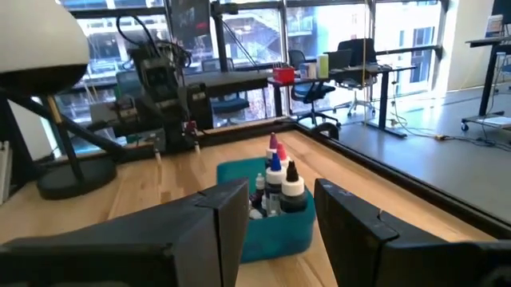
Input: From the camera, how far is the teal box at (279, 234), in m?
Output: 0.311 m
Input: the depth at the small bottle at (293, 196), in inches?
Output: 12.2 in
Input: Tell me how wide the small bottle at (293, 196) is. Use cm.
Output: 2.5 cm
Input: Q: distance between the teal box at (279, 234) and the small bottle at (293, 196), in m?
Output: 0.049 m
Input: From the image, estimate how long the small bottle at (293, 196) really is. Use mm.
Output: 61 mm
